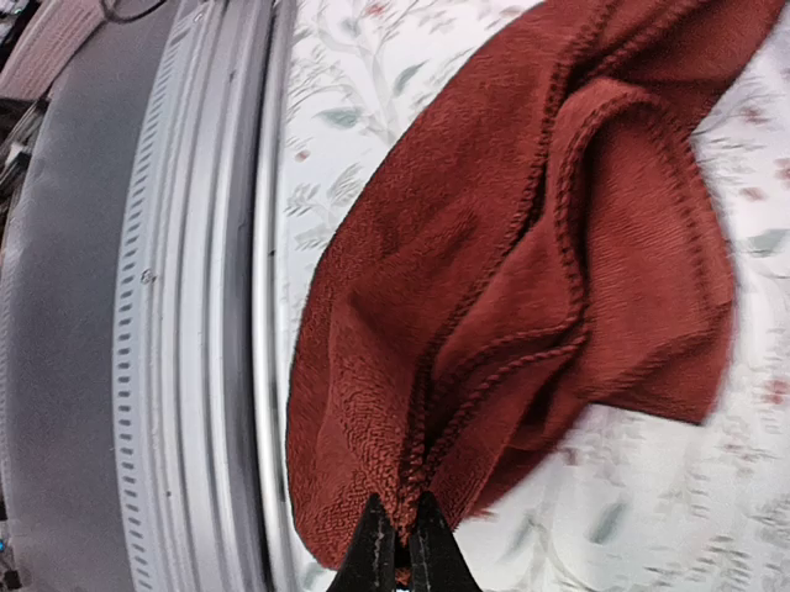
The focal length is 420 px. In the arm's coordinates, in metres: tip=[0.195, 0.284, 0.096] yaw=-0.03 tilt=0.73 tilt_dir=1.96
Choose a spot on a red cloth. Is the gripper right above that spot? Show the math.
Red cloth: at (525, 270)
Where the gripper would land: (431, 485)
Offset right in the image ≈ 0.030 m
Offset up in the image ≈ 0.068 m
Image right, in the arm's axes = (cos(yaw), sin(yaw)) = (cos(-0.03), sin(-0.03)) = (1.000, -0.030)
Image up, in the arm's axes = (-sin(yaw), cos(yaw)) = (0.030, 1.000)
Move = offset right * image right + offset up * image up = 0.030 * (1.000, -0.030) + 0.068 * (0.030, 1.000) = (0.032, 0.067) m
Target = tip + move = (0.195, 0.284) + (0.032, 0.067) = (0.227, 0.351) m
Length of the move = sqrt(0.032^2 + 0.067^2) = 0.074 m
Lined up (within 0.02 m)? 0.074 >= 0.02, so no
